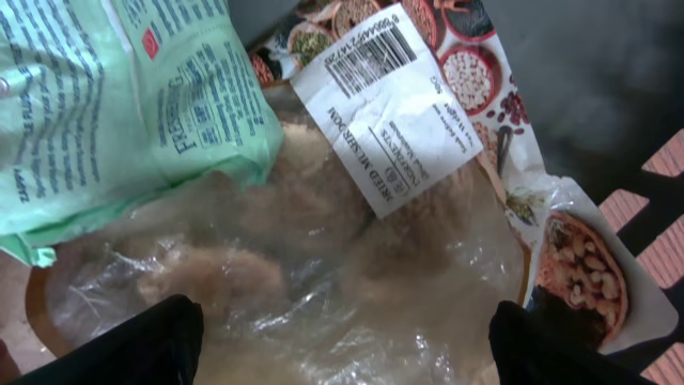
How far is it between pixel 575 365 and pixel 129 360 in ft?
0.280

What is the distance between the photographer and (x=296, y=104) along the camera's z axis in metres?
0.124

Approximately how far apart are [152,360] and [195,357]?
0.022m

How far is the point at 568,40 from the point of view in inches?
4.92

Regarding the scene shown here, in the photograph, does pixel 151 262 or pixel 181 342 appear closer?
pixel 181 342

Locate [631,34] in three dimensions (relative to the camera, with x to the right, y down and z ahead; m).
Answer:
(0.102, -0.057, 0.122)

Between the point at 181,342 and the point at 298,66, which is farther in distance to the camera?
the point at 298,66

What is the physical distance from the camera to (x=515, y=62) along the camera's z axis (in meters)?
0.129

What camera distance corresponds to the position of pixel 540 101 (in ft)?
0.437

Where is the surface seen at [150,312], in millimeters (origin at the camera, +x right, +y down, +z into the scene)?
(-45, 27, 79)

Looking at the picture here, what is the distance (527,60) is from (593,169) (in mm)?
52

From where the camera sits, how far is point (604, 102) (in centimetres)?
13.0

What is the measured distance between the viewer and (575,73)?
5.05 inches

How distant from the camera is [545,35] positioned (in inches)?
4.91

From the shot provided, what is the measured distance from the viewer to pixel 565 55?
12.7 centimetres

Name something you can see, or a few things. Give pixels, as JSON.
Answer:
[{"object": "bag", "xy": [320, 246]}]

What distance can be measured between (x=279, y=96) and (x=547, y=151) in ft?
0.351
